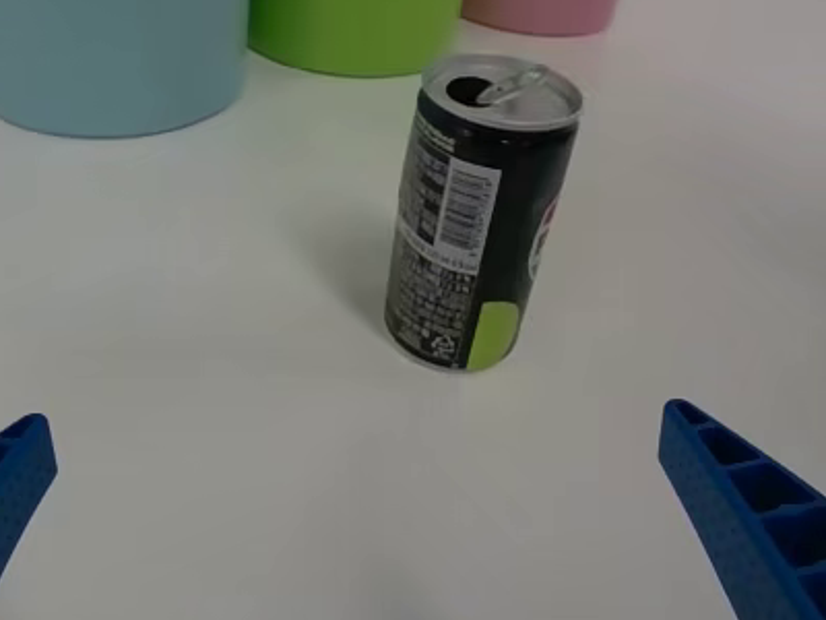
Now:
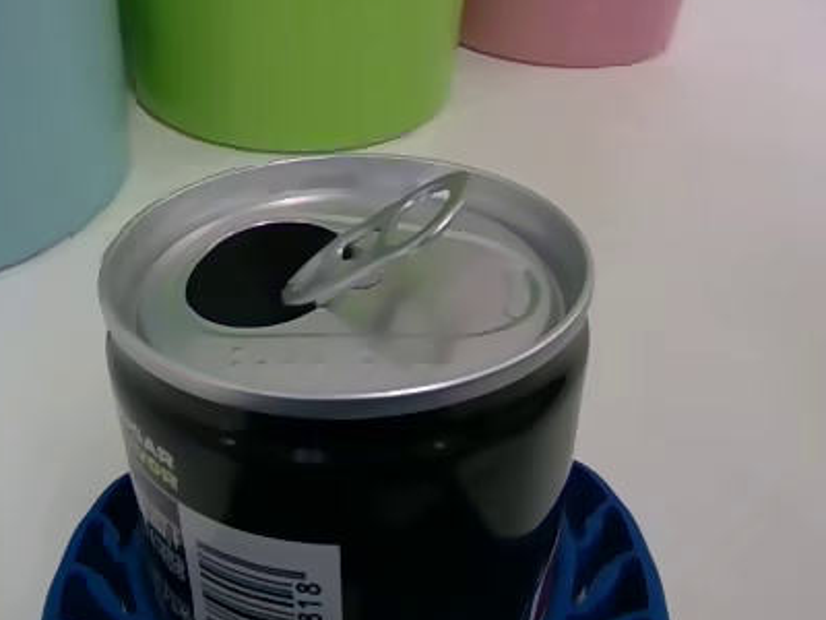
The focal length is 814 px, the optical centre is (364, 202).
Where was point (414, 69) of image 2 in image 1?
[435, 26]
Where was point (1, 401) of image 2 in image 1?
[207, 191]
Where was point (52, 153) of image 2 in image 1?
[222, 59]
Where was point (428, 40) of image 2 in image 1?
[446, 7]
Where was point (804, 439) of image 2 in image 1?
[659, 230]
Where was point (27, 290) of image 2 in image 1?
[204, 141]
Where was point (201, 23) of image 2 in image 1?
out of view
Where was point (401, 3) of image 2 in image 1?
out of view
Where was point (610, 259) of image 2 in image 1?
hidden
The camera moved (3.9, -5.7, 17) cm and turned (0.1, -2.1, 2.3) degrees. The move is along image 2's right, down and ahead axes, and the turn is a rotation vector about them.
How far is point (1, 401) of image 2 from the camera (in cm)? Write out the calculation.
Same point in image 1: (207, 191)
Lens distortion: small
With the camera's turn undone = (207, 191) rotated by (-0.1, 2.1, -2.3) degrees = (237, 198)
Shift in x = 237 − 1 = 236 px
Pixels from centre = 237 − 364 = -127 px
Depth = (focal length × move right − pixels from centre × move ahead) ÷ shift = (814 × 3.9 − (-127) × 17) ÷ 236 = (3174.6 − (-2159)) ÷ 236 = 5333.6 ÷ 236 = 22.6 cm
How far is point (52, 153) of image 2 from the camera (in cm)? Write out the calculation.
Same point in image 1: (222, 59)
Lens distortion: small
With the camera's turn undone = (222, 59) rotated by (-0.1, 2.1, -2.3) degrees = (247, 66)
Shift in x = 247 − 52 = 195 px
Pixels from centre = 247 − 364 = -117 px
Depth = (focal length × move right − pixels from centre × move ahead) ÷ shift = (814 × 3.9 − (-117) × 17) ÷ 195 = (3174.6 − (-1989)) ÷ 195 = 5163.6 ÷ 195 = 26.5 cm
